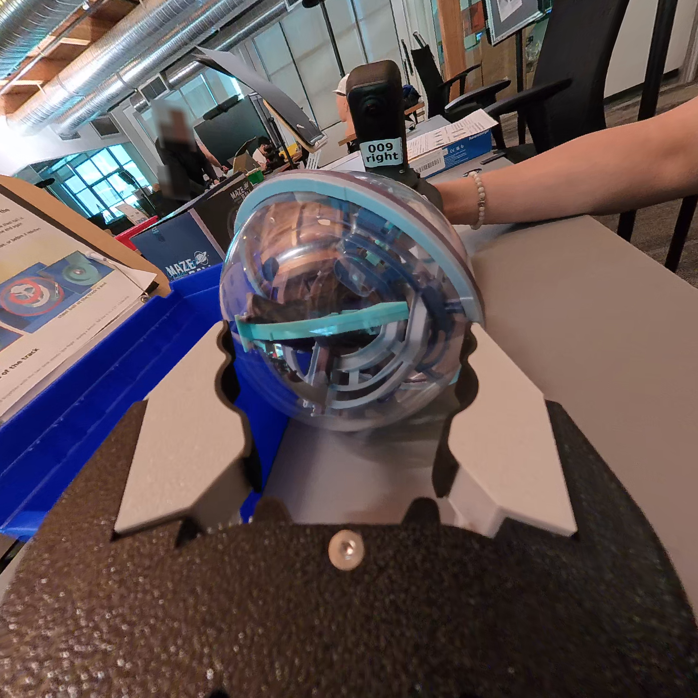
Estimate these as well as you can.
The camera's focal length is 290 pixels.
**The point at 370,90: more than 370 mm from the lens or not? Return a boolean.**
false

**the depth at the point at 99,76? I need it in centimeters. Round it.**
That's 475 cm.

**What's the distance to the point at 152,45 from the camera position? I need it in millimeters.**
Maybe 4739 mm.

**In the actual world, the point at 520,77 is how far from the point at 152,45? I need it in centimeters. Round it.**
Roughly 640 cm in a straight line.

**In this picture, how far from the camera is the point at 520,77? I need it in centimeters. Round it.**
Roughly 131 cm.

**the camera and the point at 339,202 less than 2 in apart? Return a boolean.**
false

